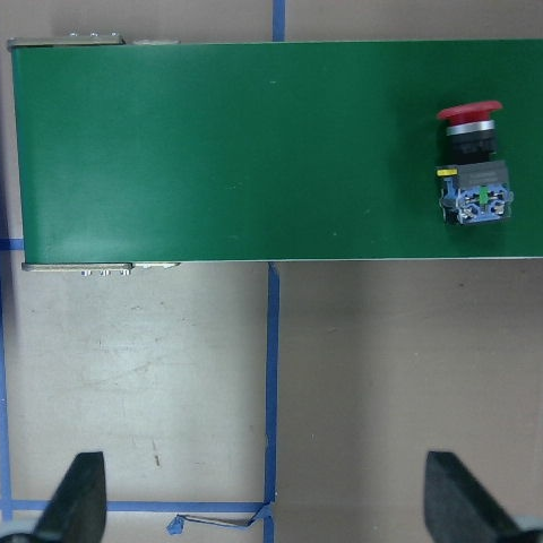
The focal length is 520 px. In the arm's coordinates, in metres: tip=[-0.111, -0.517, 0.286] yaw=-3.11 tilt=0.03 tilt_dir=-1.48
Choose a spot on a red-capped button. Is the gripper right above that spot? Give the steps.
Red-capped button: pixel (476, 112)
Spot straight below the gripper: (247, 311)
Offset right in the picture ≈ 0.155 m
Offset up in the picture ≈ 0.145 m
Picture right, in the arm's axes = (cos(yaw), sin(yaw)) = (cos(-3.11), sin(-3.11)) = (-1.000, -0.032)
Picture up, in the arm's axes = (-sin(yaw), cos(yaw)) = (0.032, -1.000)
Move = offset right × picture right + offset up × picture up = 0.155 × (-1.000, -0.032) + 0.145 × (0.032, -1.000) = (-0.150, -0.150) m
Target = tip + move = (-0.111, -0.517) + (-0.150, -0.150) = (-0.261, -0.667) m
Length of the move = √((-0.150)² + (-0.150)²) = 0.212 m
Lined up (within 0.02 m)? 0.212 ≥ 0.02, so no
